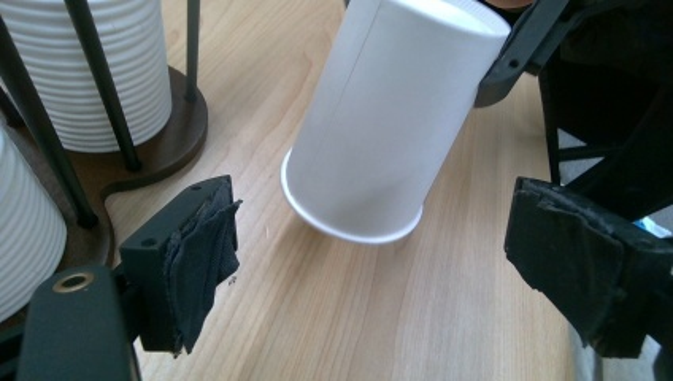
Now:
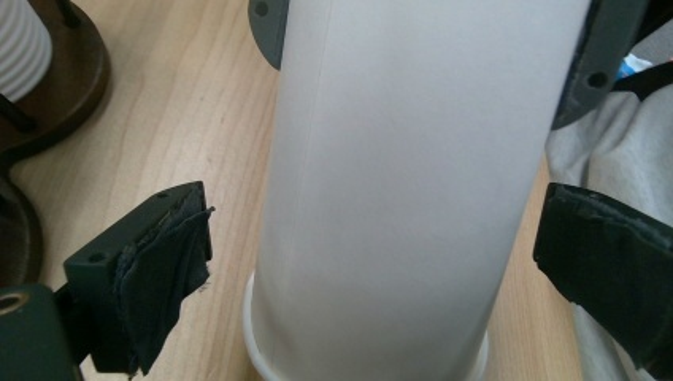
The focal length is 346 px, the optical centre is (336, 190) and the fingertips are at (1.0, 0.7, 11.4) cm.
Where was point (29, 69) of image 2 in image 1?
[152, 125]
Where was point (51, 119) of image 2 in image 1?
[153, 166]
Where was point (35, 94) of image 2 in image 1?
[148, 144]
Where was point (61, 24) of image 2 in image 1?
[182, 98]
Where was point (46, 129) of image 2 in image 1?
[148, 172]
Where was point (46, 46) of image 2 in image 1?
[167, 111]
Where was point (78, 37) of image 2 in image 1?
[191, 109]
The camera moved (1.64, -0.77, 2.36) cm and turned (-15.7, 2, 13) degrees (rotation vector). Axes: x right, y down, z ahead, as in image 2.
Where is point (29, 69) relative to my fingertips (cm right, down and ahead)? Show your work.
In image 1: (152, 125)
Lens distortion: small
Corrected for the turn = (152, 125) rotated by (15.7, -2, -13) degrees = (99, 68)
Parallax in x = 99 - 29 = 70 px
Pixels from centre = 99 - 336 = -237 px
Depth = (focal length * move right - pixels from centre * move ahead) / parallax = (346 * 1.64 - (-237) * 2.36) / 70 = (567.44 - (-559.32)) / 70 = 1126.76 / 70 = 16.1 cm
Right of the camera: about -14.5 cm
Down from the camera: about -5.7 cm
Offset = (right, down, depth) - fingertips = (-14.5, -5.7, 16.1) - (1.0, 0.7, 11.4) = (-15.5, -6.4, 4.7) cm
Between the fingers? no
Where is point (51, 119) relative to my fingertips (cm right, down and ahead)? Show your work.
In image 1: (153, 166)
Lens distortion: small
Corrected for the turn = (153, 166) rotated by (15.7, -2, -13) degrees = (117, 113)
Parallax in x = 117 - 51 = 66 px
Pixels from centre = 117 - 336 = -219 px
Depth = (focal length * move right - pixels from centre * move ahead) / parallax = (346 * 1.64 - (-219) * 2.36) / 66 = (567.44 - (-516.84)) / 66 = 1084.28 / 66 = 16.4 cm
Right of the camera: about -13.7 cm
Down from the camera: about -3.4 cm
Offset = (right, down, depth) - fingertips = (-13.7, -3.4, 16.4) - (1.0, 0.7, 11.4) = (-14.7, -4.1, 5.0) cm
Between the fingers? no
